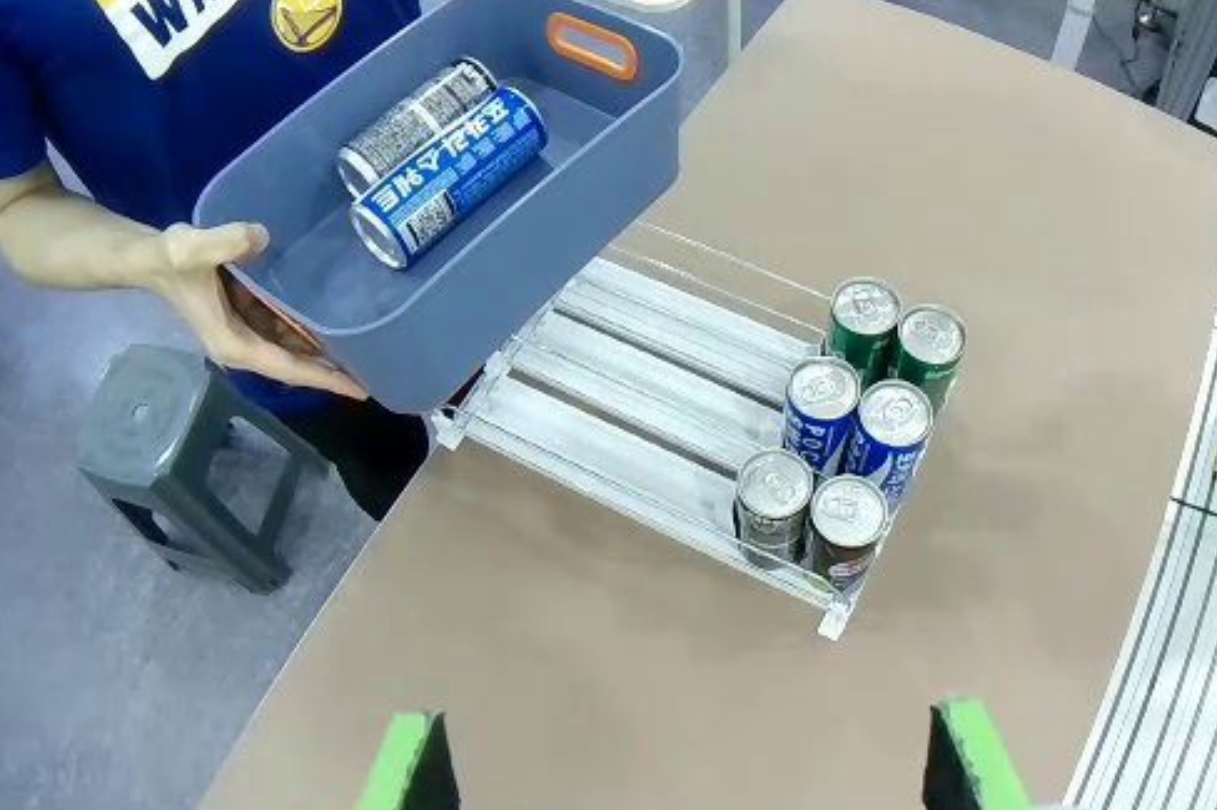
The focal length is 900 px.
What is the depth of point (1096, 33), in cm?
228.4
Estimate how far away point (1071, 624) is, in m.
0.674
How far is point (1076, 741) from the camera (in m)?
0.633
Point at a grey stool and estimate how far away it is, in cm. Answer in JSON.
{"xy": [165, 409], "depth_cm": 133.5}
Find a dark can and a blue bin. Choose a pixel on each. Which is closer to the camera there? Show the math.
Dark can: at (846, 509), depth ~ 59.3 cm
Blue bin: at (407, 335), depth ~ 44.8 cm
Comparison: 44.8 < 59.3
Answer: blue bin
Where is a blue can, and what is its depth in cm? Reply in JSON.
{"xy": [420, 200], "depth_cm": 50.7}
